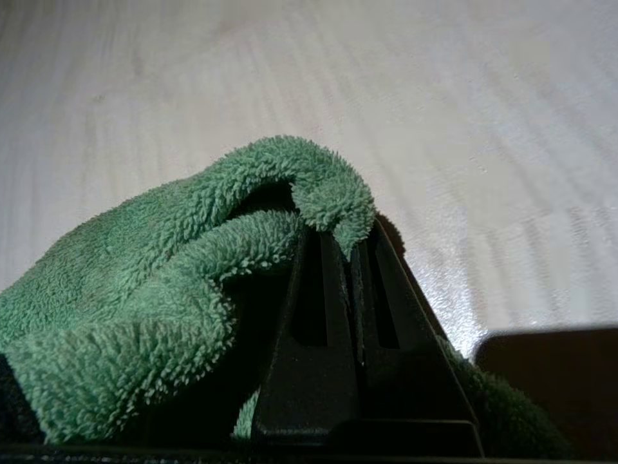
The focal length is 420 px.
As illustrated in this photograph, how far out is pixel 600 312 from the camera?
0.12 metres

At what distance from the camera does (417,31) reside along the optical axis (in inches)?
6.75

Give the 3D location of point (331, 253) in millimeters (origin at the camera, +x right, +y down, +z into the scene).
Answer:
(6, 5, 105)

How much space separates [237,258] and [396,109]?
0.09 m

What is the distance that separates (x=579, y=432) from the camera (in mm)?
108

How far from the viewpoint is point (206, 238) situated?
0.350ft

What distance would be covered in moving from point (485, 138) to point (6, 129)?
0.27m

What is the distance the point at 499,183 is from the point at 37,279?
148 millimetres

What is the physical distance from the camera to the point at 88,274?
4.70 inches

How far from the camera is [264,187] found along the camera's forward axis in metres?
0.12

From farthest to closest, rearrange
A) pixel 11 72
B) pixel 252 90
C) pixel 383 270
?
pixel 11 72 → pixel 252 90 → pixel 383 270

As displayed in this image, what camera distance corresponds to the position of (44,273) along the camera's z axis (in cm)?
12.2

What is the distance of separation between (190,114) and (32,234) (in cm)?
10.2

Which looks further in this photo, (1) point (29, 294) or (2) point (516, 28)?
(2) point (516, 28)

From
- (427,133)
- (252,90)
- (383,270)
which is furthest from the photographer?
(252,90)

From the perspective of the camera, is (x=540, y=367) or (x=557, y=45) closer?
(x=540, y=367)

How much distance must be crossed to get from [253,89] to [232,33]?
0.04 meters

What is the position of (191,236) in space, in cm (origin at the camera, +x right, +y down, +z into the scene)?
(-3.2, 0.1, 11.2)

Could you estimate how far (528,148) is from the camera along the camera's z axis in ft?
0.46

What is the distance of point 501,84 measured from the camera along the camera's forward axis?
151 millimetres

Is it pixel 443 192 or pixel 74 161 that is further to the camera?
pixel 74 161

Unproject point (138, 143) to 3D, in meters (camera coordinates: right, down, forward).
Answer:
(-0.085, -0.044, 0.206)

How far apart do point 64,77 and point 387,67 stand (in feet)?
0.66
